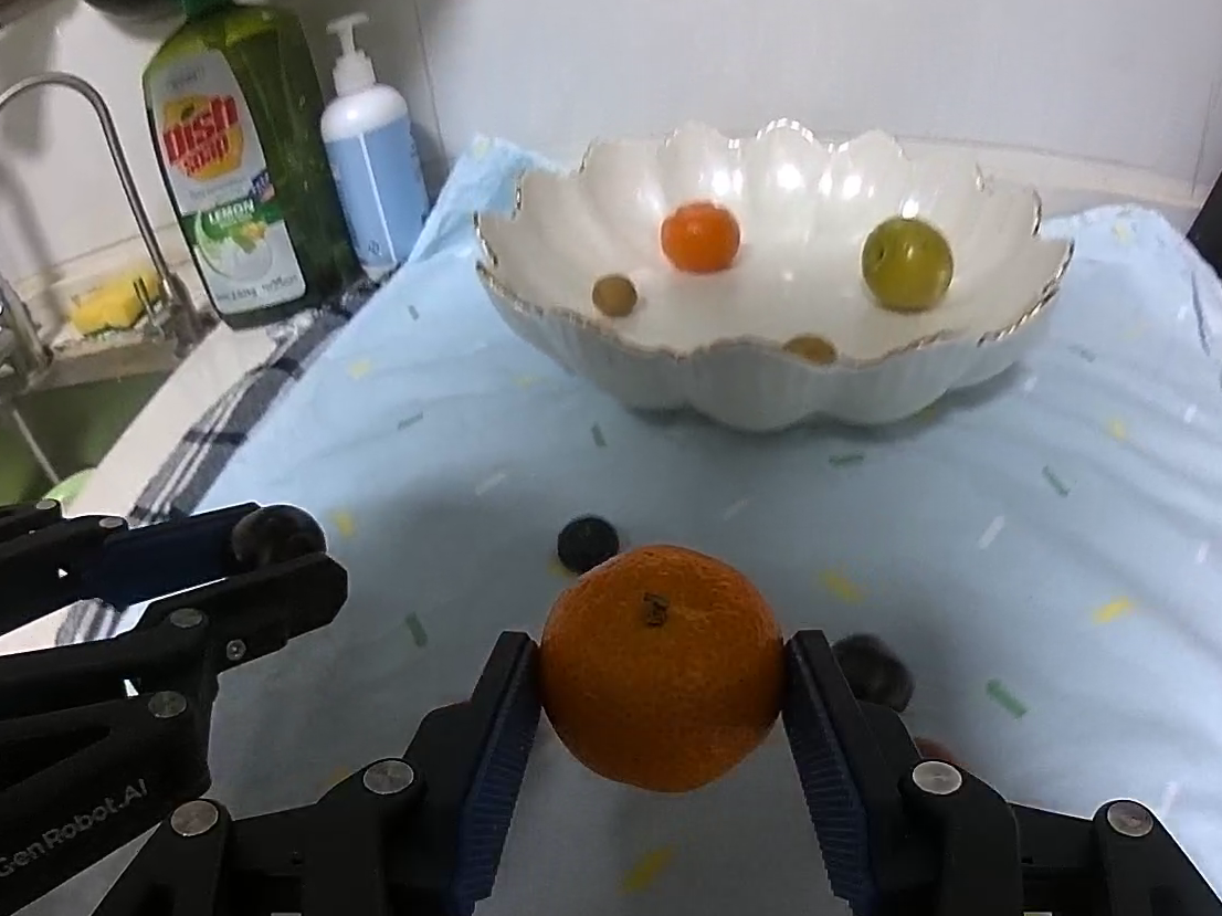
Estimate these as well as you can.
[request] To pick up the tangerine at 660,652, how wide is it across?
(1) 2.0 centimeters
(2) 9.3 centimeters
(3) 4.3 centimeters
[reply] 3
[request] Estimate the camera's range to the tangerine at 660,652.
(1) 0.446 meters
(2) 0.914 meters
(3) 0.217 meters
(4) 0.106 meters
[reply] 4
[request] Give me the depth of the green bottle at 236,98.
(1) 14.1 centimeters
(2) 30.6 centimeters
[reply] 2
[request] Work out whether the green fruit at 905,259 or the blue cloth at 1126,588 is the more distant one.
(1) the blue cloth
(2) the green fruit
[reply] 2
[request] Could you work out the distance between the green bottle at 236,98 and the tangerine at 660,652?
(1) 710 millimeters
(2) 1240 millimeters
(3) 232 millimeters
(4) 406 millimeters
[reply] 4
